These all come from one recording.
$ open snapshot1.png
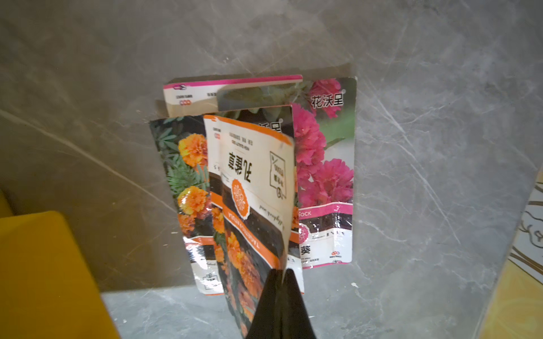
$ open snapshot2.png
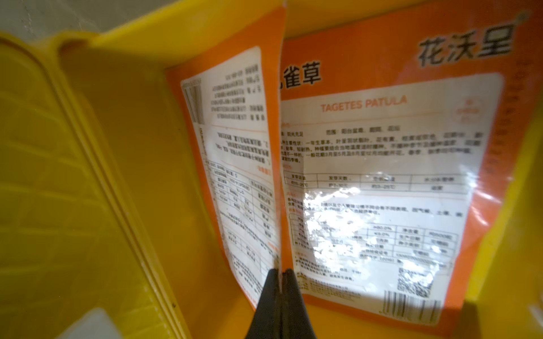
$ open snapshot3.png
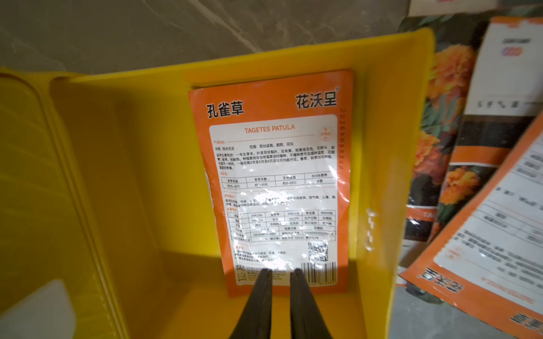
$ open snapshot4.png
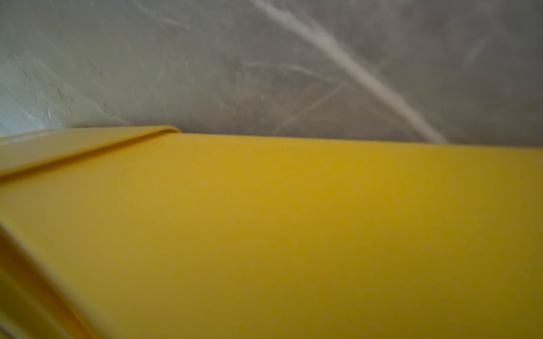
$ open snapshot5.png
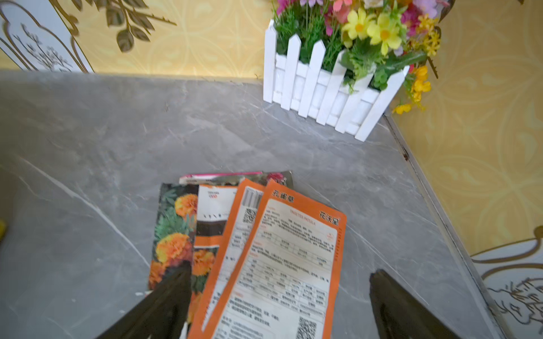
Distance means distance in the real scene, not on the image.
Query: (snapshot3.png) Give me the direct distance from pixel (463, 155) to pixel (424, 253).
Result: 6.8 centimeters.
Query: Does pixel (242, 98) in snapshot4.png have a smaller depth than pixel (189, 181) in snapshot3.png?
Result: Yes.
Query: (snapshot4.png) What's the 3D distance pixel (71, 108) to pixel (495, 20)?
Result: 25.3 centimeters.
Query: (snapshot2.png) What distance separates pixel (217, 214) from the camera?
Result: 15.2 centimeters.
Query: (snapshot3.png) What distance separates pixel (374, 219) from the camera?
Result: 11.8 centimeters.
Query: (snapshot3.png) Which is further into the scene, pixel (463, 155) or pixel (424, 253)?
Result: Pixel (424, 253).
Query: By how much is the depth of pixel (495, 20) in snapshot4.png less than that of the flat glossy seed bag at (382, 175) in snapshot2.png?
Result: 6.3 centimeters.
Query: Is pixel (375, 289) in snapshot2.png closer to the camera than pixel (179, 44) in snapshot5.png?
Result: Yes.
